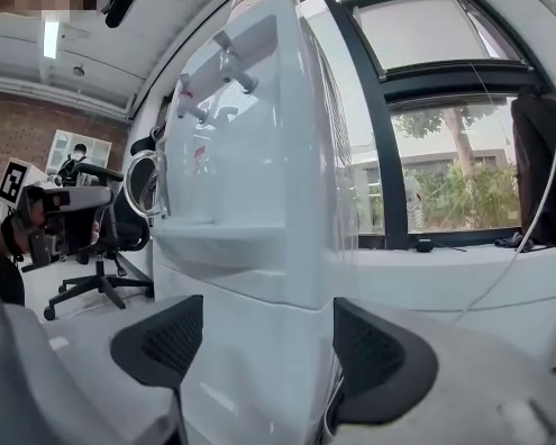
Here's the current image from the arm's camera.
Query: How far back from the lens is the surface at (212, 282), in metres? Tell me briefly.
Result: The surface at (212, 282) lies at roughly 0.157m from the camera.
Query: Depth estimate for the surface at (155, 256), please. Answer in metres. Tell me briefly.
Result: In camera coordinates, the surface at (155, 256) has a depth of 0.248m.
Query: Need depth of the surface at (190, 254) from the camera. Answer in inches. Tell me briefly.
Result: Seen from the camera, the surface at (190, 254) lies at a depth of 6.4in.
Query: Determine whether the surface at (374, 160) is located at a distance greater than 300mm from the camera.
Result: yes
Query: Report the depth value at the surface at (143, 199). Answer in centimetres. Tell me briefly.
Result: The depth of the surface at (143, 199) is 79.0cm.
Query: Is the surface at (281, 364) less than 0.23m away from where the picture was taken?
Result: yes
